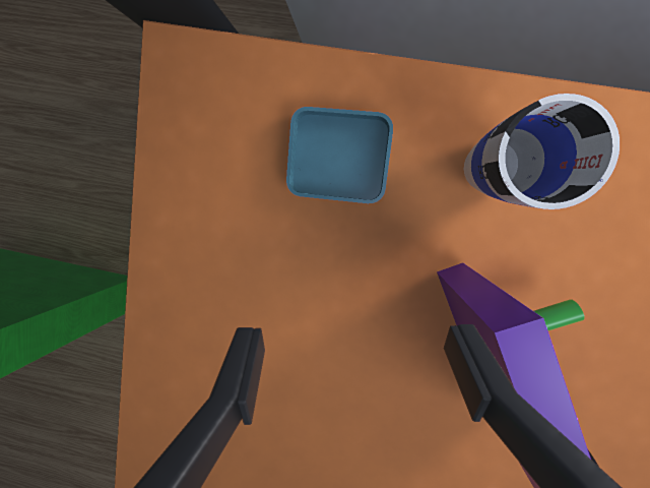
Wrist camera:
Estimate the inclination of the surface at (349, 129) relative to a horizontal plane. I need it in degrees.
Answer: 0 deg.
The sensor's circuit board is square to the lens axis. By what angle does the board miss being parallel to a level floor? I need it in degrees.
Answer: 11 deg.
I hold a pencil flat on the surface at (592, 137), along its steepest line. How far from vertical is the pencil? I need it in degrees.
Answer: 2 deg.
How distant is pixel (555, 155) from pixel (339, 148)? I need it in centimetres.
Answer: 17.8 centimetres.
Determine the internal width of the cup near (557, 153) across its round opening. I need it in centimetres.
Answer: 6.2 centimetres.
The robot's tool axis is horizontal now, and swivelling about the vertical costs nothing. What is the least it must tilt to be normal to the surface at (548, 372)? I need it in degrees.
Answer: 90 deg.
